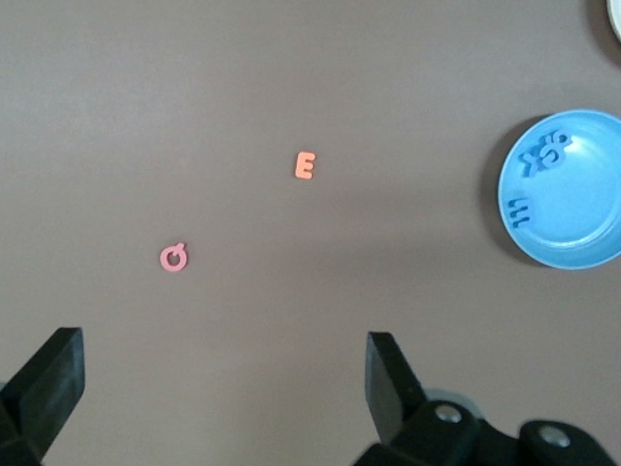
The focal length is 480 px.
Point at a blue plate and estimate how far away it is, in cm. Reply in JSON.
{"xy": [573, 187], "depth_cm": 60.7}
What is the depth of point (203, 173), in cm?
60.4
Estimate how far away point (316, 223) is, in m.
0.611
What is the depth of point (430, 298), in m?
0.622
